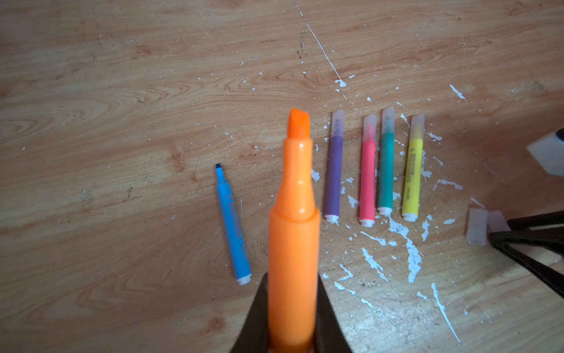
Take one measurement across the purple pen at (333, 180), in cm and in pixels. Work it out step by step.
Actual size ~ 13.4 cm
Endpoints: (331, 223), (337, 111)
Size in the image = sqrt((337 - 331)**2 + (223 - 111)**2) = 112 px
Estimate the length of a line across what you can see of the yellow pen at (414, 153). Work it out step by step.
Actual size ~ 13.5 cm
Endpoints: (409, 221), (418, 115)
Size in the image = sqrt((418 - 409)**2 + (221 - 115)**2) = 106 px
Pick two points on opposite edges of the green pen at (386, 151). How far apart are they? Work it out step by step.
Actual size ~ 13.5 cm
Endpoints: (384, 215), (388, 108)
Size in the image = sqrt((388 - 384)**2 + (215 - 108)**2) = 107 px
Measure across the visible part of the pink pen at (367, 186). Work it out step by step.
Actual size ~ 13.4 cm
Endpoints: (366, 227), (370, 114)
Size in the image = sqrt((370 - 366)**2 + (227 - 114)**2) = 113 px
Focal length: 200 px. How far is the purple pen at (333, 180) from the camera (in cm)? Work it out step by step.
Depth = focal length * actual size / size in the image = 200 * 13.4 / 112 = 23.9 cm
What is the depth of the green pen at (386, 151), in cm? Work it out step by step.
Depth = focal length * actual size / size in the image = 200 * 13.5 / 107 = 25.2 cm
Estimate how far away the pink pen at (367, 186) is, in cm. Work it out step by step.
Depth = focal length * actual size / size in the image = 200 * 13.4 / 113 = 23.7 cm
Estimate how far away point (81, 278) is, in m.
0.20
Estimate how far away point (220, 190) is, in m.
0.22
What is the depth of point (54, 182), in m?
0.22
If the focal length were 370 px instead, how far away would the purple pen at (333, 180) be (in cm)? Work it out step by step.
Depth = focal length * actual size / size in the image = 370 * 13.4 / 112 = 44.3 cm
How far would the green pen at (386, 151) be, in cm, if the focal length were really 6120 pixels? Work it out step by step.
Depth = focal length * actual size / size in the image = 6120 * 13.5 / 107 = 772.1 cm
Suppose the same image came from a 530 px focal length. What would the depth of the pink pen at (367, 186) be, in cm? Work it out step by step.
Depth = focal length * actual size / size in the image = 530 * 13.4 / 113 = 62.8 cm
